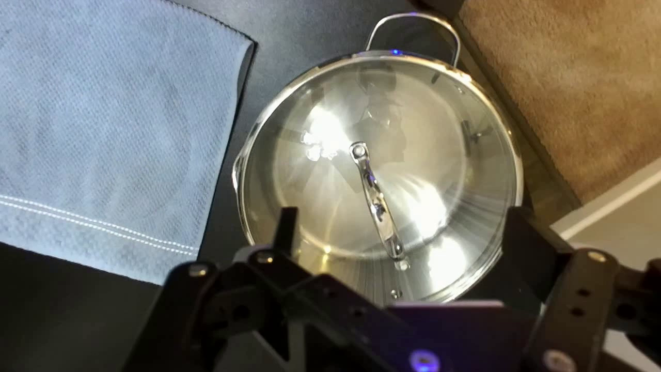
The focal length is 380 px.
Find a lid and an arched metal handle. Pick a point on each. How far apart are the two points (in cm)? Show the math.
Lid: pixel (379, 148), depth ≈ 43.6 cm
Arched metal handle: pixel (382, 217), depth ≈ 27.8 cm
Gap in the image plane ≈ 7.0 cm
Depth gap = 43.6 − 27.8 = 15.8 cm
Distance = √(gap in the image plane² + depth gap²) = √(7.0² + 15.8²) = 17.3 cm
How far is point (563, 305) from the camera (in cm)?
8.7
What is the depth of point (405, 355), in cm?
7.1
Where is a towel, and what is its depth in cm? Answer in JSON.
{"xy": [120, 67], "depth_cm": 40.8}
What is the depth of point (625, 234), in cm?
112.3
